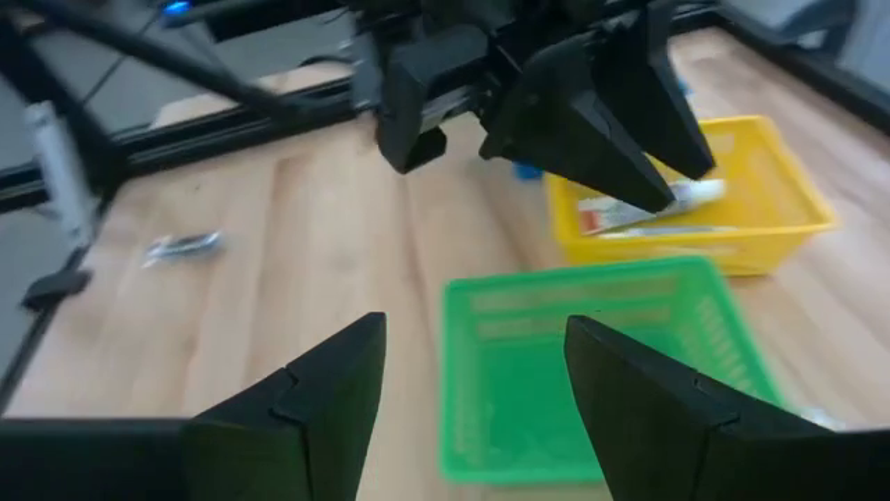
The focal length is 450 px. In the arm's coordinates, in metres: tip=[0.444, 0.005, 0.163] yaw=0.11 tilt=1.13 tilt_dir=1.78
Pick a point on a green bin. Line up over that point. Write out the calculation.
Green bin: at (515, 440)
Spot straight below the gripper: (522, 487)
Gap right in the picture ~ -0.003 m
Gap up in the picture ~ 0.038 m
Picture right, in the arm's axes = (cos(yaw), sin(yaw)) = (cos(0.11), sin(0.11)) = (0.994, 0.110)
Picture up, in the arm's axes = (-sin(yaw), cos(yaw)) = (-0.110, 0.994)
Move = gap right * picture right + gap up * picture up = -0.003 * (0.994, 0.110) + 0.038 * (-0.110, 0.994) = (-0.007, 0.037) m
Goal = tip + move = (0.444, 0.005) + (-0.007, 0.037) = (0.437, 0.042) m
Length of the move = sqrt((-0.007)**2 + 0.037**2) = 0.038 m
Already lined up (within 0.02 m)? 0.038 >= 0.02, so no
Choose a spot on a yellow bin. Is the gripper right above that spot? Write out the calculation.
Yellow bin: at (773, 208)
Spot straight below the gripper: (522, 487)
Gap right in the picture ~ 0.184 m
Gap up in the picture ~ 0.165 m
Picture right, in the arm's axes = (cos(yaw), sin(yaw)) = (cos(0.11), sin(0.11)) = (0.994, 0.110)
Picture up, in the arm's axes = (-sin(yaw), cos(yaw)) = (-0.110, 0.994)
Move = gap right * picture right + gap up * picture up = 0.184 * (0.994, 0.110) + 0.165 * (-0.110, 0.994) = (0.165, 0.184) m
Goal = tip + move = (0.444, 0.005) + (0.165, 0.184) = (0.609, 0.189) m
Length of the move = sqrt(0.165**2 + 0.184**2) = 0.247 m
Lined up (within 0.02 m)? 0.247 >= 0.02, so no
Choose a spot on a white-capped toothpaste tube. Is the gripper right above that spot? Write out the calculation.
White-capped toothpaste tube: at (607, 215)
Spot straight below the gripper: (522, 487)
Gap right in the picture ~ 0.085 m
Gap up in the picture ~ 0.199 m
Picture right, in the arm's axes = (cos(yaw), sin(yaw)) = (cos(0.11), sin(0.11)) = (0.994, 0.110)
Picture up, in the arm's axes = (-sin(yaw), cos(yaw)) = (-0.110, 0.994)
Move = gap right * picture right + gap up * picture up = 0.085 * (0.994, 0.110) + 0.199 * (-0.110, 0.994) = (0.063, 0.207) m
Goal = tip + move = (0.444, 0.005) + (0.063, 0.207) = (0.507, 0.212) m
Length of the move = sqrt(0.063**2 + 0.207**2) = 0.216 m
Lined up (within 0.02 m)? 0.216 >= 0.02, so no
